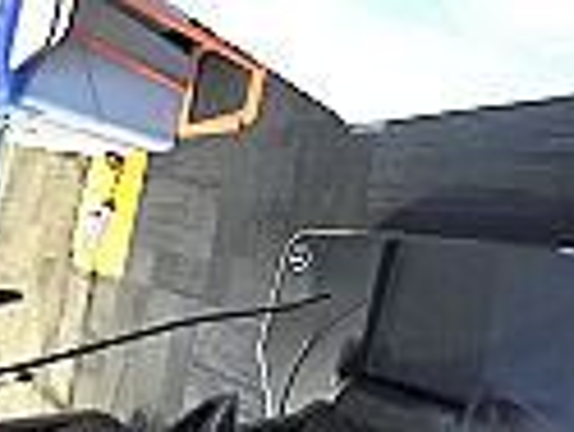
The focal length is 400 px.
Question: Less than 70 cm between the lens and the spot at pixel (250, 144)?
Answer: No.

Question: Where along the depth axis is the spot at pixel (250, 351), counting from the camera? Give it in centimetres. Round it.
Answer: Around 125 cm.

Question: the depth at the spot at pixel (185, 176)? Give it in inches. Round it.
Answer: Around 65 in.

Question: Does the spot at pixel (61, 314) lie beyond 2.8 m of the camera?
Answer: No.

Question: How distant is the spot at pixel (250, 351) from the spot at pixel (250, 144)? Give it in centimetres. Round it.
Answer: Around 70 cm.

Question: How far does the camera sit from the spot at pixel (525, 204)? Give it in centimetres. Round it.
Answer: Around 82 cm.

